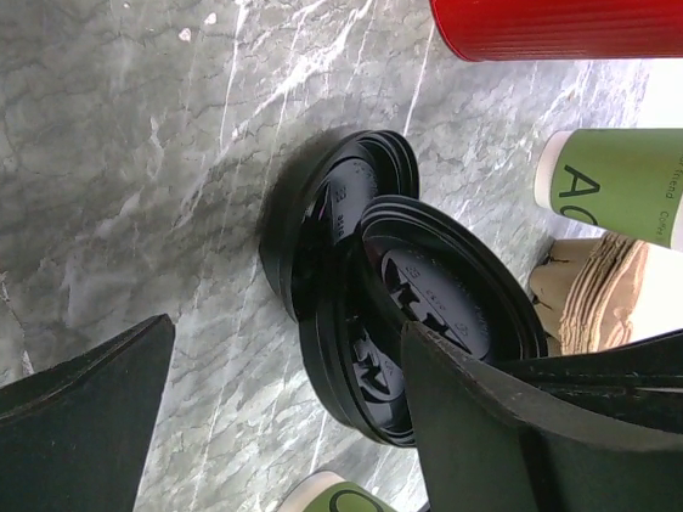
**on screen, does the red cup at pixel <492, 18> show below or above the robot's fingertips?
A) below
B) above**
B)

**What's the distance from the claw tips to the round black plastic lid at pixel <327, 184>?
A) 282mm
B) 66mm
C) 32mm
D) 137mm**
B)

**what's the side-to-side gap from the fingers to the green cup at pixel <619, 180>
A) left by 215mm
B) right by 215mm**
B)

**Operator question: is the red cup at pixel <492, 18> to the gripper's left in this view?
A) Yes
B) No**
B)

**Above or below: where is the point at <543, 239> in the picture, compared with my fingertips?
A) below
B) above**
B)

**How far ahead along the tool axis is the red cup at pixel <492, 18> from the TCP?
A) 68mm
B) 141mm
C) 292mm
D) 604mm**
B)

